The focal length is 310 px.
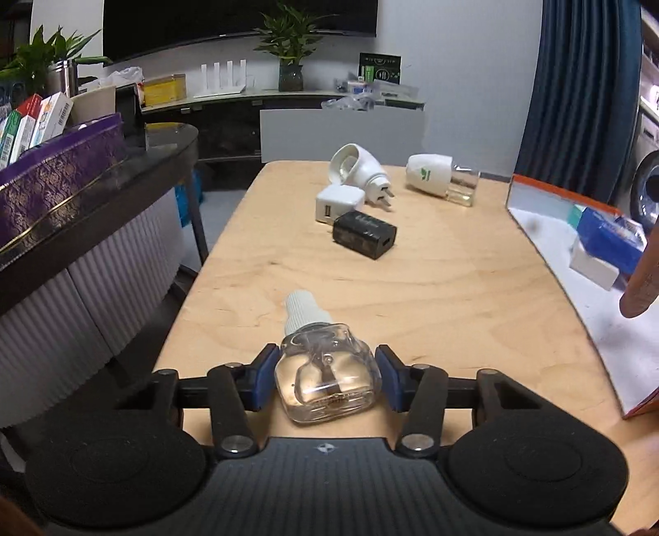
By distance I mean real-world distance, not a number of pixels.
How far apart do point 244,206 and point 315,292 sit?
153 mm

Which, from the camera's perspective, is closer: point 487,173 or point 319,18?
point 319,18

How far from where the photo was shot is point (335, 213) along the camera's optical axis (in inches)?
10.33

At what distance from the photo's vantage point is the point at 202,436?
123 millimetres

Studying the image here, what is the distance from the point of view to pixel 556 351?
0.515ft

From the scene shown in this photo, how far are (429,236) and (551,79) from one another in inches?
51.26

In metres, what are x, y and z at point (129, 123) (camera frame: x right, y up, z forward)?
(-0.333, 0.266, 0.390)

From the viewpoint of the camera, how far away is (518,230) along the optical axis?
0.932ft

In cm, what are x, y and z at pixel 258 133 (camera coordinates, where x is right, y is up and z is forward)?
(-24.9, 53.6, 100.6)

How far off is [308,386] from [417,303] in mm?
101

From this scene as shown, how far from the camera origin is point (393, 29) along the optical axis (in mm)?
929

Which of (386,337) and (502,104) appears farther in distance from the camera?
(502,104)

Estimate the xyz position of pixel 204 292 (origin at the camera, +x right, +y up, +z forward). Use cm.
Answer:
(-8.3, -0.8, 19.8)

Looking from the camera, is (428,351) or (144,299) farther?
(144,299)

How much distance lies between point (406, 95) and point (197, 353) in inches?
46.61

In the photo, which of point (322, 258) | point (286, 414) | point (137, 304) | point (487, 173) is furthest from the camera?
point (487, 173)

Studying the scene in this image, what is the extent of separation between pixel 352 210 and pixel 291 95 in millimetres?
871

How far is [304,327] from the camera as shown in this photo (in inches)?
5.89

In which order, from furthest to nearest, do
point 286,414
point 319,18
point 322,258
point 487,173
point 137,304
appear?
1. point 487,173
2. point 319,18
3. point 137,304
4. point 322,258
5. point 286,414

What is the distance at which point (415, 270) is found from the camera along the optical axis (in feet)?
0.72

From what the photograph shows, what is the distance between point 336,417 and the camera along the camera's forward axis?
13.0cm

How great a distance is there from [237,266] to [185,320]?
0.06 m

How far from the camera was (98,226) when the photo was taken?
0.655 feet
